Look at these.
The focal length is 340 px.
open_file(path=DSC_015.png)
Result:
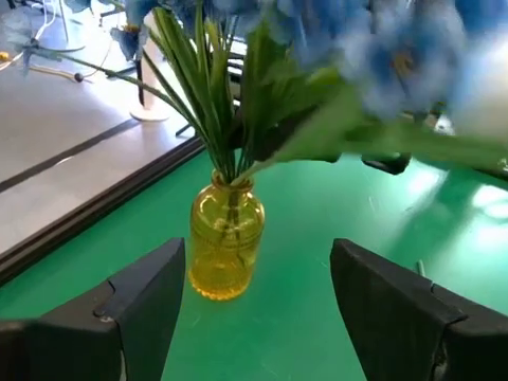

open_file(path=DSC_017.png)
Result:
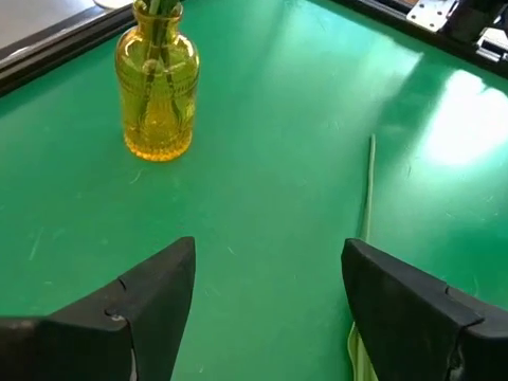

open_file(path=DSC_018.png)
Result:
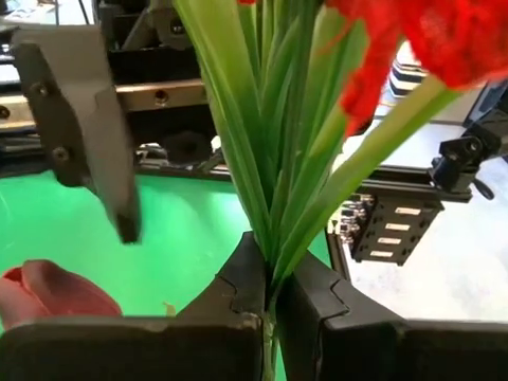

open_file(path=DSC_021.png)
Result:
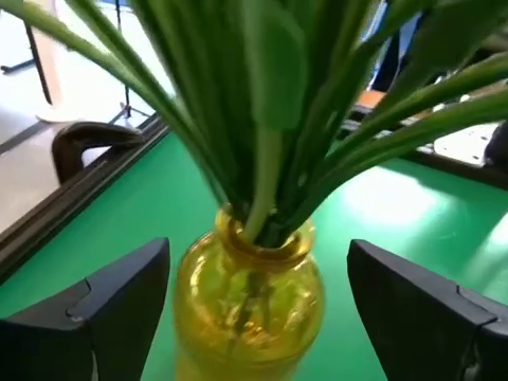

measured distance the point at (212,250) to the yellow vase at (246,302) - 19 mm
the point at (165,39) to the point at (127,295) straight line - 52 mm
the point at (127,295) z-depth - 70 mm
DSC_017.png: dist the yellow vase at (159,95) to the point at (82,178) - 102 mm
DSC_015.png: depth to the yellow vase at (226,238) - 275 mm
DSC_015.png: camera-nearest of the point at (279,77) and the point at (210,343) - the point at (279,77)
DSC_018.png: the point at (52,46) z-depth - 102 mm
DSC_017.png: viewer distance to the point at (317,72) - 459 mm
